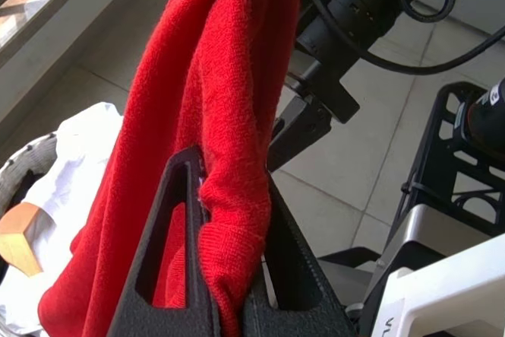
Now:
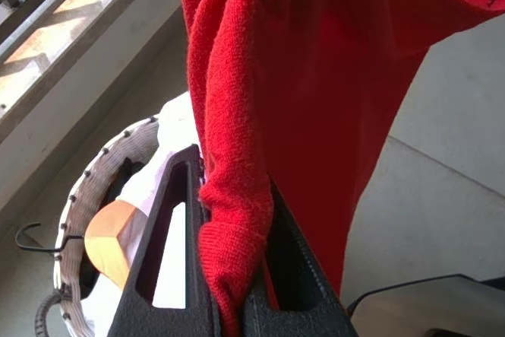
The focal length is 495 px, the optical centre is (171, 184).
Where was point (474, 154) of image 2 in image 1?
[316, 167]
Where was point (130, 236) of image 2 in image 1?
[35, 232]
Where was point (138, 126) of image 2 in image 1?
[39, 141]
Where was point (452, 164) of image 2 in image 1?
[300, 176]
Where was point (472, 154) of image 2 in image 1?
[315, 167]
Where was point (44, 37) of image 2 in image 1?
out of view
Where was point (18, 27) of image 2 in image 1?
out of view
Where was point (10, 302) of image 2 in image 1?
out of view
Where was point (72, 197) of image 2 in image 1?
out of view
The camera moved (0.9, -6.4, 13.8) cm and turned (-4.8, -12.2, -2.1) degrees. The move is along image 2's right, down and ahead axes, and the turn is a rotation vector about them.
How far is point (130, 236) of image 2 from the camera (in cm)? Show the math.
Match in image 1: (35, 232)
Lens distortion: small
Without the rotation = (35, 232) rotated by (4.8, 12.2, 2.1) degrees = (143, 186)
Parallax in y = 186 - 236 = -50 px
Pixels from centre = 186 - 184 = 2 px
Depth = (focal length * move down - pixels from centre * move ahead) / parallax = (495 * (-6.4) - 2 * 13.8) / (-50) = (-3168 - 27.6) / (-50) = -3195.6 / (-50) = 63.9 cm
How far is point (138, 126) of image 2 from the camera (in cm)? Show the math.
Match in image 1: (39, 141)
Lens distortion: small
Without the rotation = (39, 141) rotated by (4.8, 12.2, 2.1) degrees = (149, 98)
Parallax in y = 98 - 126 = -28 px
Pixels from centre = 98 - 184 = -86 px
Depth = (focal length * move down - pixels from centre * move ahead) / parallax = (495 * (-6.4) - (-86) * 13.8) / (-28) = (-3168 - (-1186.8)) / (-28) = -1981.2 / (-28) = 70.8 cm
